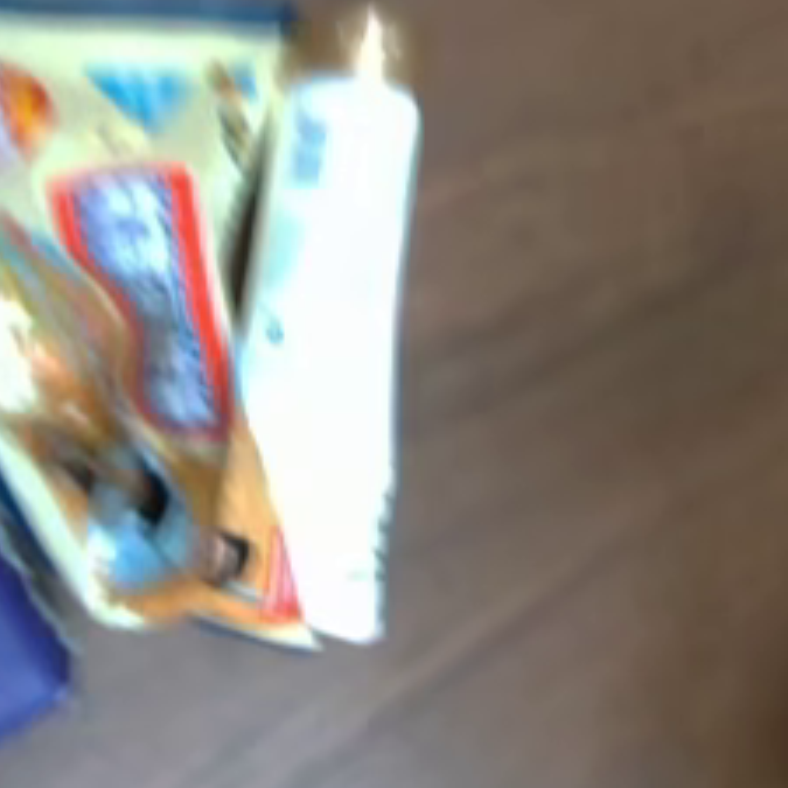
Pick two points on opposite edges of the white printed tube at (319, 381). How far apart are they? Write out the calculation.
Real size ≈ 18.9 cm
Edges: (303, 610), (345, 17)
Apparent size = sqrt((345 - 303)^2 + (610 - 17)^2) = 594 px
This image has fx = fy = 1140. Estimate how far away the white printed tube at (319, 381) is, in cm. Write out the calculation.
Depth = focal length * real size / apparent size = 1140 * 18.9 / 594 = 36.3 cm
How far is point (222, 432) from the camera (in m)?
0.33
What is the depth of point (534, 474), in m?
0.45
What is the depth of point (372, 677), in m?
0.43
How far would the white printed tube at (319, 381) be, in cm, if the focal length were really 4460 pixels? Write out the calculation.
Depth = focal length * real size / apparent size = 4460 * 18.9 / 594 = 141.9 cm
